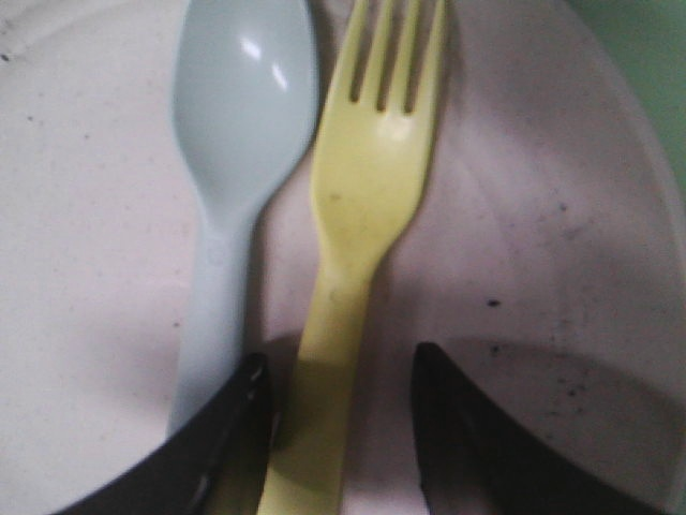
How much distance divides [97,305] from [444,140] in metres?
0.091

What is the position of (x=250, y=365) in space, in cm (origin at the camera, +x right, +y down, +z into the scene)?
(-1.8, 2.4, 10.5)

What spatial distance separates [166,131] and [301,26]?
39 mm

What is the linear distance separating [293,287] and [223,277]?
0.053ft

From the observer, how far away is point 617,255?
118 millimetres

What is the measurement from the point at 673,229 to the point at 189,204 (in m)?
0.108

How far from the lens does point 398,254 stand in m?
0.122

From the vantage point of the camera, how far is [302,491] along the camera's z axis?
11.4 cm

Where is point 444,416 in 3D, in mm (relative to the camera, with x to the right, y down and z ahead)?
(18, 29, 90)

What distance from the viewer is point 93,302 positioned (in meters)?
0.128

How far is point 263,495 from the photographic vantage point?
4.08 inches

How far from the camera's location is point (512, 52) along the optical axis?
0.114 m

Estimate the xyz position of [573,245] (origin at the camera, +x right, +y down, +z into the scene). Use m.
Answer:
(0.052, 0.000, 0.119)

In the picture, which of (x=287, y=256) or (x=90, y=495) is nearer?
(x=90, y=495)

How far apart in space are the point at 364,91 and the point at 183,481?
3.21 inches

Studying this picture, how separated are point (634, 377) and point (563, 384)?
0.016 m

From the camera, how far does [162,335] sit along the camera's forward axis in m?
0.127

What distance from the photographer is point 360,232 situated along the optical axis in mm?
116

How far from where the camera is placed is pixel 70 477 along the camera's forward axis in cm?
13.3

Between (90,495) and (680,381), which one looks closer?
(90,495)
